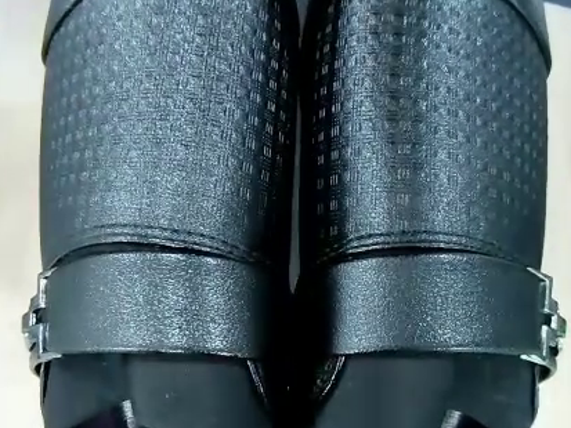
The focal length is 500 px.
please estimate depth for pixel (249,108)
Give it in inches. 4.3
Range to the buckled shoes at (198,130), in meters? 0.104
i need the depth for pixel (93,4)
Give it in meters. 0.107
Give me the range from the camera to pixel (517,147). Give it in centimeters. 10.9
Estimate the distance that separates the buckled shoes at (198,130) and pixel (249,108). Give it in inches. 0.5
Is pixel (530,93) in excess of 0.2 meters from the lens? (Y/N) N
